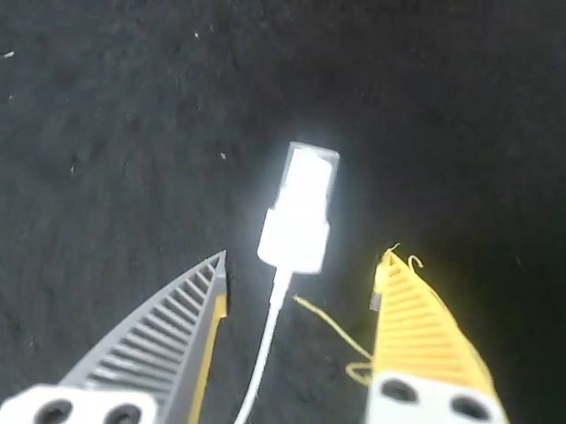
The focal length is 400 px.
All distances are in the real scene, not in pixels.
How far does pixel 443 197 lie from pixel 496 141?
27mm

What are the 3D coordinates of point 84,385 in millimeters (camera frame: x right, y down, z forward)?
(-36, 34, 78)

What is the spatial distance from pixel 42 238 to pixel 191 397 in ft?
0.398

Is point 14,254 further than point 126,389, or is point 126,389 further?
point 14,254

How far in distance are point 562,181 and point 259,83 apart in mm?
118

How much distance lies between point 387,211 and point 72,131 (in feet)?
0.435

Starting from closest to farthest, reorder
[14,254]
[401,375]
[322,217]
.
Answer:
[401,375]
[322,217]
[14,254]

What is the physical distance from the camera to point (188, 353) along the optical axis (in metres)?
0.091

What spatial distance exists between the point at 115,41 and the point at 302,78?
0.251ft

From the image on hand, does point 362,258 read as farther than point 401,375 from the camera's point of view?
Yes

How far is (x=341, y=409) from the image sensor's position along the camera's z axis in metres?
0.167

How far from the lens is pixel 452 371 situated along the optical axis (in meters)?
0.082

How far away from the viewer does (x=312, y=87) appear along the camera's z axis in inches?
6.13

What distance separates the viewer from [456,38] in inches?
5.83

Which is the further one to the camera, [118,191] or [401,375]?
[118,191]

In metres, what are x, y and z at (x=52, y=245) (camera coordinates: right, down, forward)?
(-0.094, 0.017, 0.174)

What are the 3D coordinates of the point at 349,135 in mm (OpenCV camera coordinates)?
(30, -27, 155)

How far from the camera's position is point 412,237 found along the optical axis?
156 mm

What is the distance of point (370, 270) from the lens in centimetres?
15.8

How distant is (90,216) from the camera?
0.560ft

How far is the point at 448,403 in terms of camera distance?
0.236 ft

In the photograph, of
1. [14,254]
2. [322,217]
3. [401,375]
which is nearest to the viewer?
[401,375]

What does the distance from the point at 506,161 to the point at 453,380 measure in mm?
101
